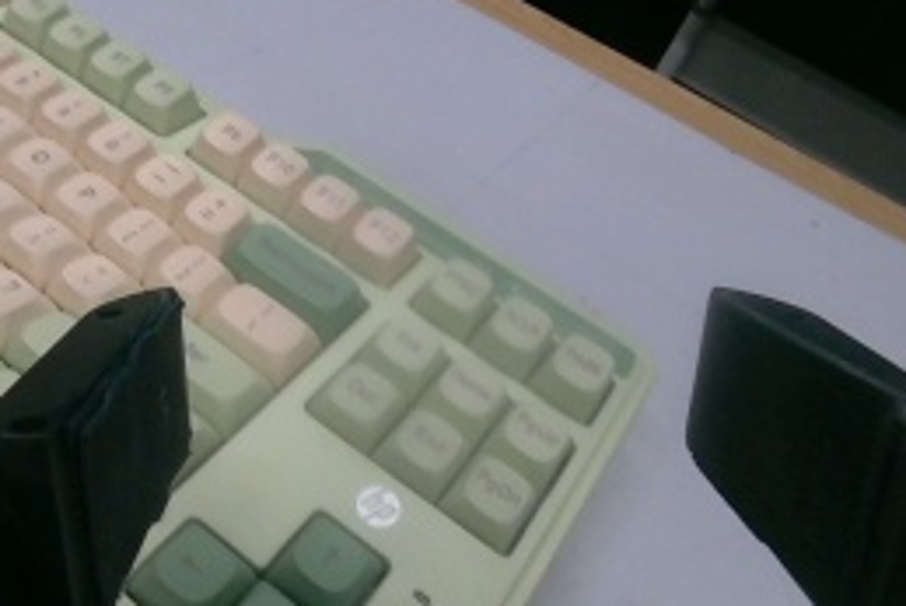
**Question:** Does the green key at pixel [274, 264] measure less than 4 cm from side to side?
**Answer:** Yep

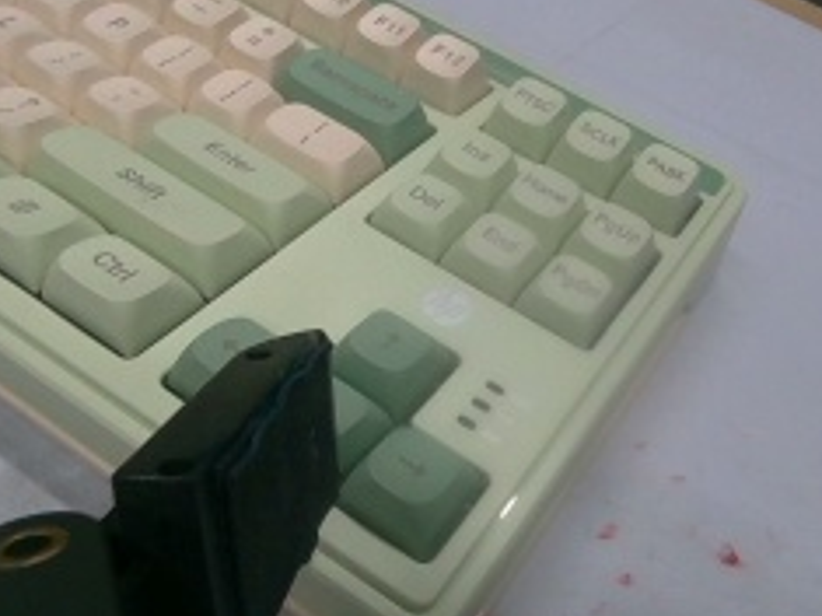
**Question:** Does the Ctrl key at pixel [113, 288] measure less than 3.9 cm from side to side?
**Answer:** Yep

